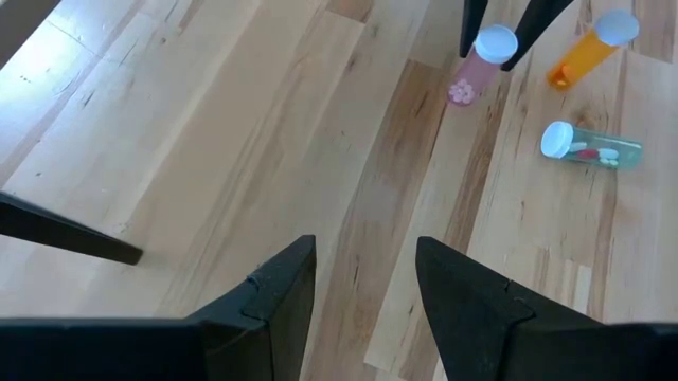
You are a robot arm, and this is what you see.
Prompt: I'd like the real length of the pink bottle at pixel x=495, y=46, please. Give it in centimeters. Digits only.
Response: 7

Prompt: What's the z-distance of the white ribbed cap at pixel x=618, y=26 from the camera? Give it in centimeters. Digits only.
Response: 22

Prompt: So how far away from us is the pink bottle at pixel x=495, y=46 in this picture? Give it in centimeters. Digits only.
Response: 22

